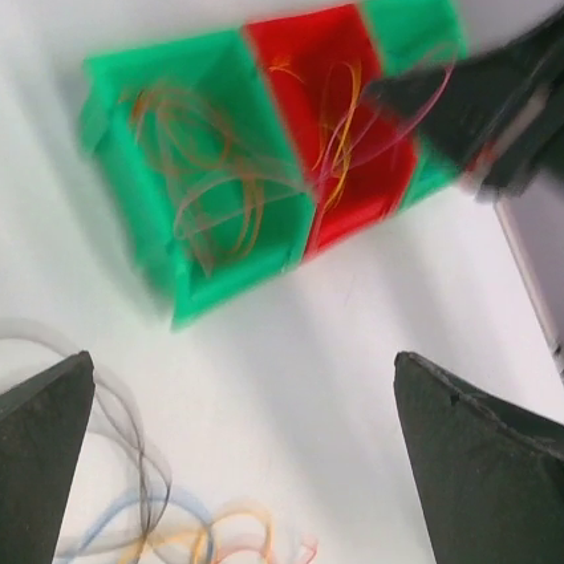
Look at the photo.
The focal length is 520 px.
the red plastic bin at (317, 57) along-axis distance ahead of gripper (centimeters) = 37.6
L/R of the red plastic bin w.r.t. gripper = right
